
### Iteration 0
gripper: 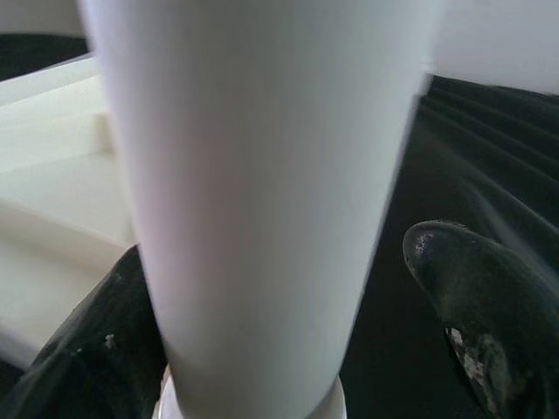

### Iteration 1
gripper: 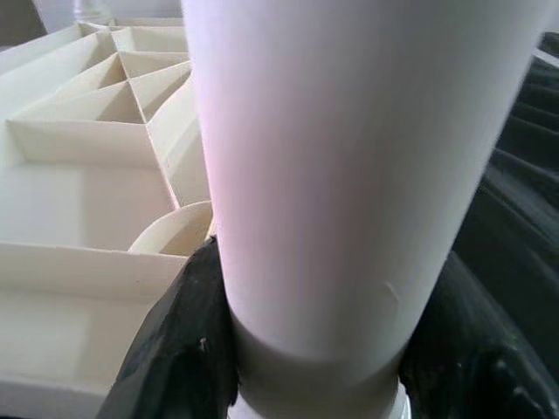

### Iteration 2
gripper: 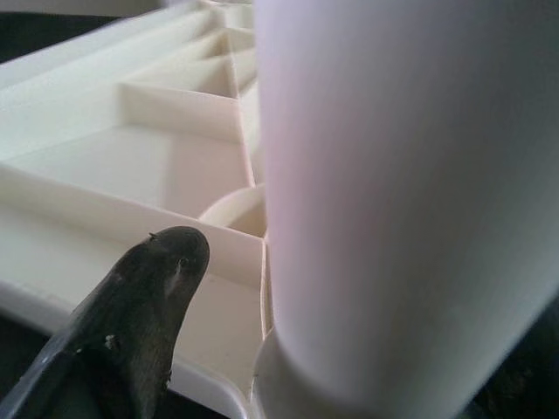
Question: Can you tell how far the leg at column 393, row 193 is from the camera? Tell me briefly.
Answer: 0.078m from the camera.

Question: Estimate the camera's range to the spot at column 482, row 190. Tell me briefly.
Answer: 0.072m or so.

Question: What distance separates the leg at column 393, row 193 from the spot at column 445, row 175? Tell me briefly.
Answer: 0.012m

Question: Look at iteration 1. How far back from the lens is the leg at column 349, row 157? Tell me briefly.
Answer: 0.049m.

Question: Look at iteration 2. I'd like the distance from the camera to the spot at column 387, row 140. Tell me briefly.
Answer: 0.071m, roughly.

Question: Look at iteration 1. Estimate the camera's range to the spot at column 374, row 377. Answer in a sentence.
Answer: The camera is 0.064m from the spot at column 374, row 377.

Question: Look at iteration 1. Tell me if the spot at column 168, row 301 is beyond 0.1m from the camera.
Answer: no

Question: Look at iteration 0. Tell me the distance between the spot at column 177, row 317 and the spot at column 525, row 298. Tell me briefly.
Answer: Close to 0.061m.

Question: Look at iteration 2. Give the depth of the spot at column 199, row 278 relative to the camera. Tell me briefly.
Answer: Roughly 0.087m from the viewpoint.

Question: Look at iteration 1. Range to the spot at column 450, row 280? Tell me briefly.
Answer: 0.062m, roughly.

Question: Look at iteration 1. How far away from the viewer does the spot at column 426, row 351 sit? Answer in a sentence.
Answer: Its depth is about 0.061m.

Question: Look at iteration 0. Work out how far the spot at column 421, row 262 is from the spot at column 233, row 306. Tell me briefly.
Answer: Somewhere around 0.052m.

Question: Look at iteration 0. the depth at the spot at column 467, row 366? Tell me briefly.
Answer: About 0.071m.

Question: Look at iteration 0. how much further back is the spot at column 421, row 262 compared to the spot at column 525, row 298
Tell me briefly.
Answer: About 0.026m.

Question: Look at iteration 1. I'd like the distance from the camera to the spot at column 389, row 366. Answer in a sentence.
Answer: The camera is 0.064m from the spot at column 389, row 366.

